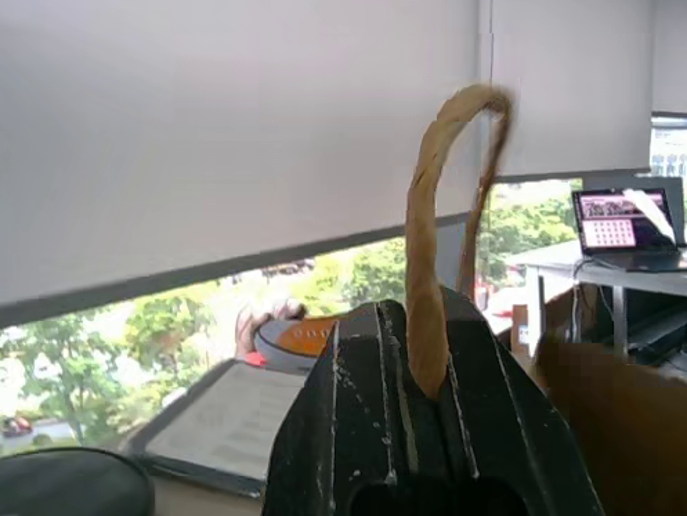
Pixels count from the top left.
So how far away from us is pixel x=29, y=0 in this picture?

63.7 cm

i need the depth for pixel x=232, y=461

44.3 cm

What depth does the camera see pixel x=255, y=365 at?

59.1 cm

